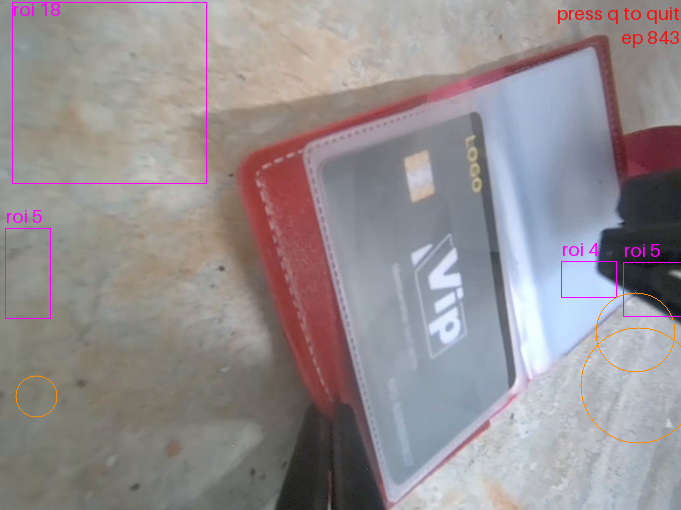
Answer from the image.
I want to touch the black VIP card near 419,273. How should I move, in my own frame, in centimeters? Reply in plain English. To get to the black VIP card near 419,273: 2.6 cm to the right, 2.9 cm up and 2.0 cm forward.
